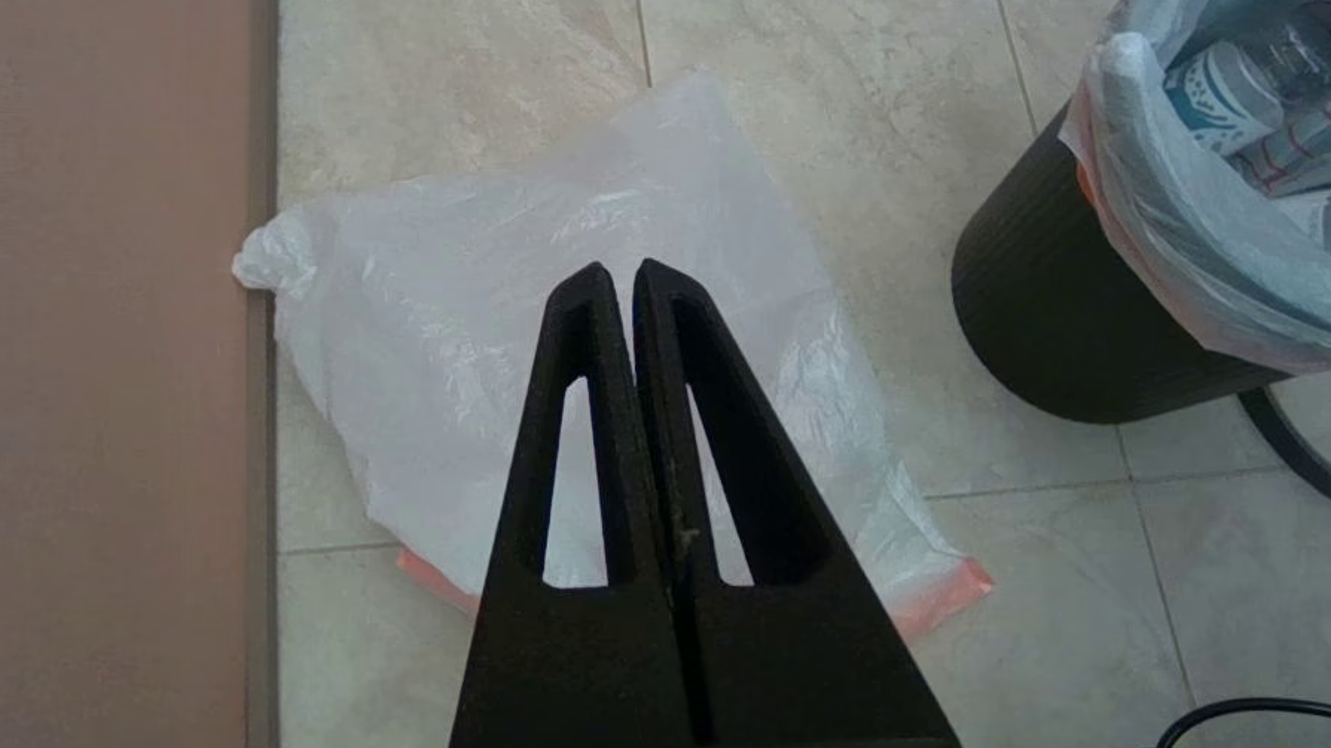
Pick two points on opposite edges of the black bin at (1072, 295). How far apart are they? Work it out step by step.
Physical span ≈ 17.6 cm
Endpoints: (990, 196), (1168, 410)
Apparent span = √((1168 − 990)² + (410 − 196)²) = 278 px
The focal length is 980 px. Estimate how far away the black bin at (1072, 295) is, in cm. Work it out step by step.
Depth = focal length × physical span / apparent span = 980 × 17.6 / 278 = 62.0 cm
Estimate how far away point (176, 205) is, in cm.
54.2
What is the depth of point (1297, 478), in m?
0.691
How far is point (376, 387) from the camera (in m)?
0.551
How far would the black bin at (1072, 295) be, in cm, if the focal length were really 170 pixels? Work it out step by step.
Depth = focal length × physical span / apparent span = 170 × 17.6 / 278 = 10.8 cm
